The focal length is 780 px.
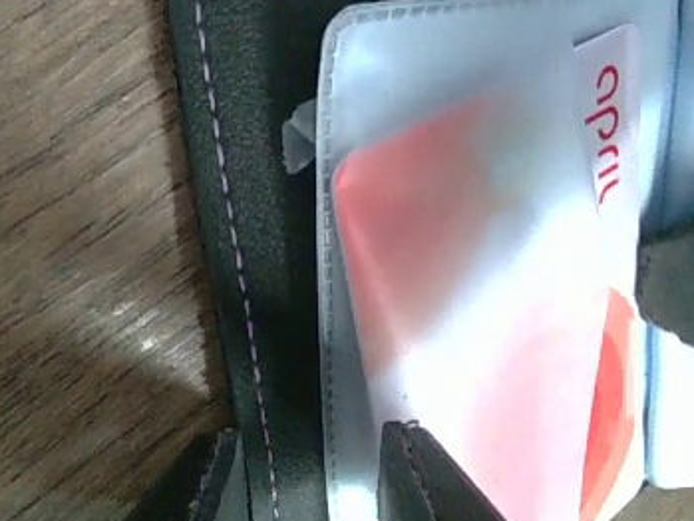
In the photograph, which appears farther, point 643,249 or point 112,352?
point 643,249

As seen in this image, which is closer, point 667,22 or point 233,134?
point 233,134

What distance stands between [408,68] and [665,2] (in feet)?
0.158

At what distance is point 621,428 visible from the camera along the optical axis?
137 mm

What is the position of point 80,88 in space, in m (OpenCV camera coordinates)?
(-0.026, -0.017, 0.073)

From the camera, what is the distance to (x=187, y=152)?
8.2cm

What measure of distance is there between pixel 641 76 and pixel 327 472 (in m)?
0.069

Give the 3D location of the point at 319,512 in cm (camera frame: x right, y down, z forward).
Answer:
(-0.4, 3.4, 10.9)

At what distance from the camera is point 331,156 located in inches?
3.23

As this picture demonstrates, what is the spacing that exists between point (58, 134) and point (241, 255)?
2.4cm

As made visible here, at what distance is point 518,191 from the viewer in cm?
9.8

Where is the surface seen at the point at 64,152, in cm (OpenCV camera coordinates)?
(-2.8, -1.1, 7.5)

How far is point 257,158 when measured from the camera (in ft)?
0.277

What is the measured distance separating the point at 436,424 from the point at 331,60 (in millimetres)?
51

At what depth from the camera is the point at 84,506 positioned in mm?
90

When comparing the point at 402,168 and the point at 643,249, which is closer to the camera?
the point at 402,168

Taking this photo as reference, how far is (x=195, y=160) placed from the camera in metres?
0.082

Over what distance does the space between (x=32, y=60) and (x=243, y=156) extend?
0.078 ft

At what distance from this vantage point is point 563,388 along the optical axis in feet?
0.392

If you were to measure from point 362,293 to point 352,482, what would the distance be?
0.030 metres

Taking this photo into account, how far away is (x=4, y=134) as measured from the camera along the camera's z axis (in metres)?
0.071
